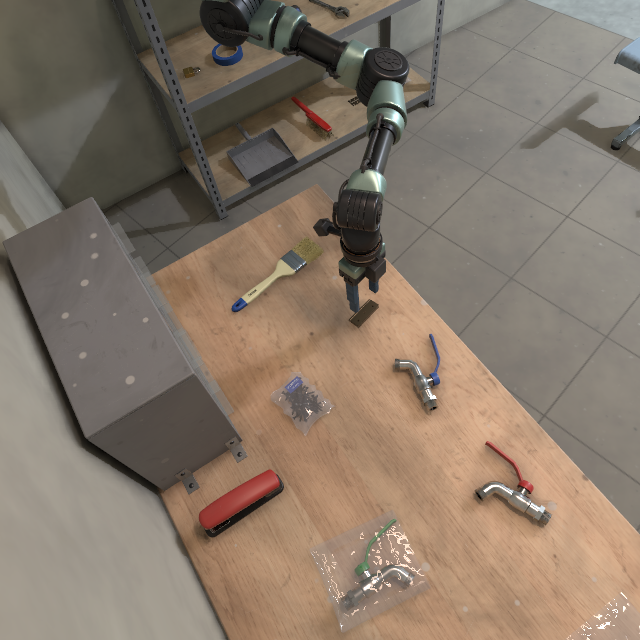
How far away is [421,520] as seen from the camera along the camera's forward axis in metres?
0.894

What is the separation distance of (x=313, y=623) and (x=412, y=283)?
4.962 ft

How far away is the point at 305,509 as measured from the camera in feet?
3.021

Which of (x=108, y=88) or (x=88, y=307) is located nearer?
(x=88, y=307)

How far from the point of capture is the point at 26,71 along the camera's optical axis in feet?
6.351

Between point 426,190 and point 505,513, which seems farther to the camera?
point 426,190

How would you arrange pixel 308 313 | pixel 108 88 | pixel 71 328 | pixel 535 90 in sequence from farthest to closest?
pixel 535 90, pixel 108 88, pixel 308 313, pixel 71 328

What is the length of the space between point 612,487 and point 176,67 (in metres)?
2.093

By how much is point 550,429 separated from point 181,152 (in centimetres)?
195.0

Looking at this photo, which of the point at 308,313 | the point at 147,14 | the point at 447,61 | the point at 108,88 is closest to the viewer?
the point at 308,313

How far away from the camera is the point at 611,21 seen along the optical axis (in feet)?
9.377

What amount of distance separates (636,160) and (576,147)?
25.1 centimetres

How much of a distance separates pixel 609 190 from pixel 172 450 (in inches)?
85.98

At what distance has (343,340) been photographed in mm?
1074

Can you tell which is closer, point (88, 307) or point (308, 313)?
point (88, 307)

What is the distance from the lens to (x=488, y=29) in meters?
2.924

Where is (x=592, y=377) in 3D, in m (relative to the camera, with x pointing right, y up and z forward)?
(0.951, -0.201, 1.902)

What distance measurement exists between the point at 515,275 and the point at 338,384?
4.472 ft

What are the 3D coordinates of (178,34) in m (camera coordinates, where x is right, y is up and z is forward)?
(-0.556, 1.121, 2.141)

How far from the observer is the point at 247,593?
86.5 cm

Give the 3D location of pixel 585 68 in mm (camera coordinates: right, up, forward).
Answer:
(1313, 1244, 2697)

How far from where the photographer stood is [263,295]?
1.146 metres

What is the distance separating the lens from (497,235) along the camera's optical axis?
7.360 ft
